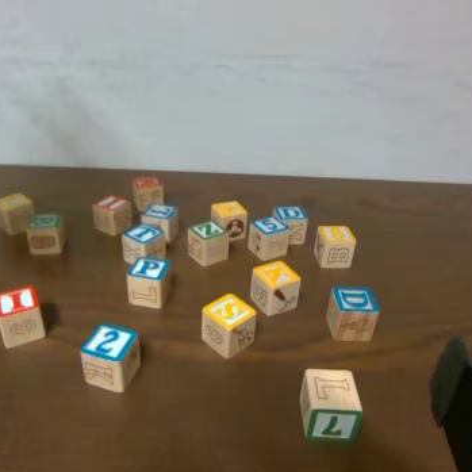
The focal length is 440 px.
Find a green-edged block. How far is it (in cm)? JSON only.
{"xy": [336, 423], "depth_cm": 25.5}
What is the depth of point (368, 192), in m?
0.563
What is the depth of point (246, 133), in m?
0.575
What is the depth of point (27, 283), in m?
0.395
